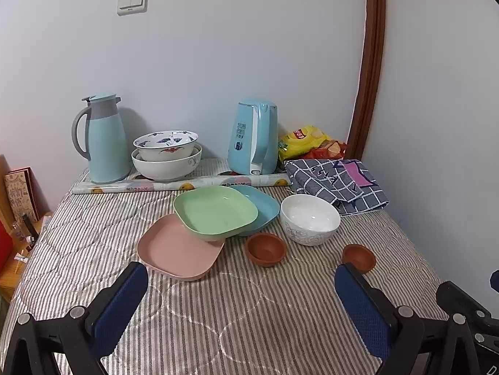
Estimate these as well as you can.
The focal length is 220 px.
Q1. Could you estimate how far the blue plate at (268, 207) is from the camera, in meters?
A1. approximately 0.488 meters

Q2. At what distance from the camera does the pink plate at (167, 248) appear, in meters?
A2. approximately 0.381 meters

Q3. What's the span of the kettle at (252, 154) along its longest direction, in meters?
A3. approximately 0.197 meters

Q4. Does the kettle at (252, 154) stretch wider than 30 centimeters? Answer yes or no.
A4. no

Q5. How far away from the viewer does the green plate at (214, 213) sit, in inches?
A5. approximately 16.9 inches

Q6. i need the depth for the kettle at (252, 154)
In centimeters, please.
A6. approximately 56.7 centimeters

